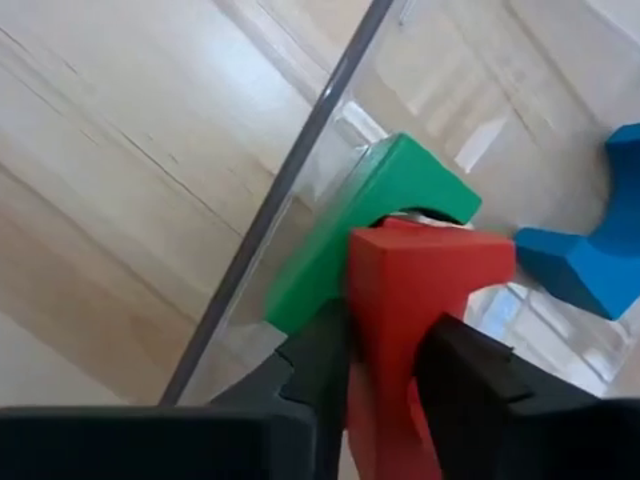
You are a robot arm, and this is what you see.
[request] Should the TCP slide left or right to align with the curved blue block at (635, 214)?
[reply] Right.
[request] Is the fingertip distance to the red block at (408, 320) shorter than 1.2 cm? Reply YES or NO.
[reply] NO.
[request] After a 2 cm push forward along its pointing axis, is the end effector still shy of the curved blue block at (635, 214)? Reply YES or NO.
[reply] YES.
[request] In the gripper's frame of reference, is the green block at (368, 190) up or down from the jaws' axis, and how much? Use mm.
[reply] Up 29 mm.
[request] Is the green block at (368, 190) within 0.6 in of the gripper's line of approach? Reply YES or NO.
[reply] NO.
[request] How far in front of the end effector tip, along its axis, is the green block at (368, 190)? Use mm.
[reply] Roughly 14 mm.
